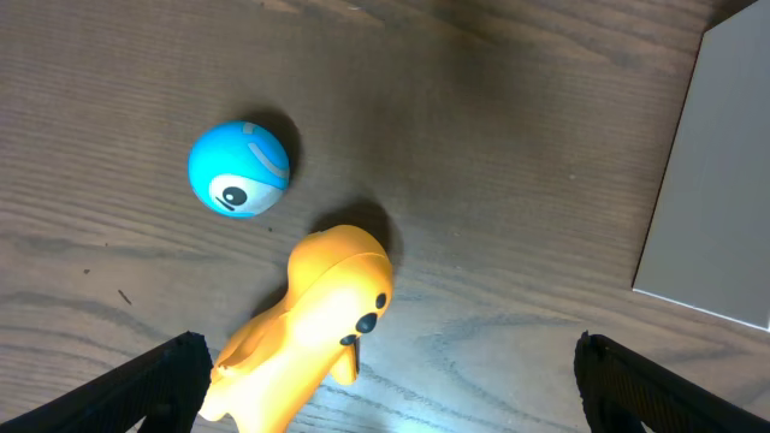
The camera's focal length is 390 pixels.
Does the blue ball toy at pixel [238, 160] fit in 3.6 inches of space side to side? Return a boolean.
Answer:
True
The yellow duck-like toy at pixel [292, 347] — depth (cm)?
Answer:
20.9 centimeters
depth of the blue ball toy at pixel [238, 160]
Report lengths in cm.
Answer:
21.8 centimeters
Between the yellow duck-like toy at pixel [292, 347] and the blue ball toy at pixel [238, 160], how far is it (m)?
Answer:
0.107 meters
